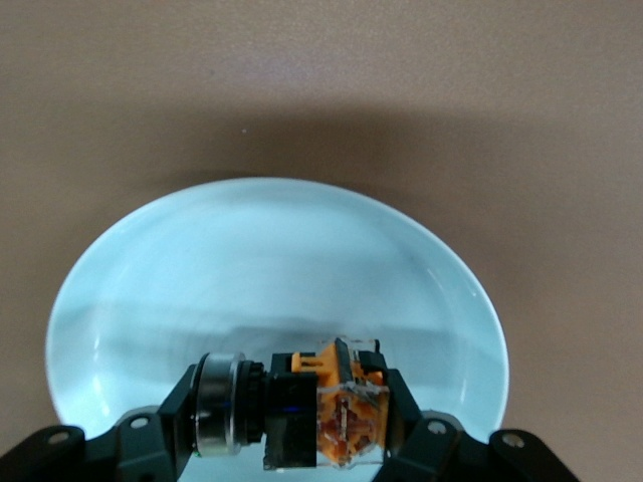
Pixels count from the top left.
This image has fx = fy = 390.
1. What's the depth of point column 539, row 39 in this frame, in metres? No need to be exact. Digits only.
0.13
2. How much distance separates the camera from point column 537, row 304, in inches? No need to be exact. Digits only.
6
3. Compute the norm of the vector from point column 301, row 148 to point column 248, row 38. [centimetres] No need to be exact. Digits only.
4
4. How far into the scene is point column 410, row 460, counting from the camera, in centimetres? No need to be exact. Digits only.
9
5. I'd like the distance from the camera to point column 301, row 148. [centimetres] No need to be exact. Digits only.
14
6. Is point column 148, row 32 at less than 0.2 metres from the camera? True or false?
true
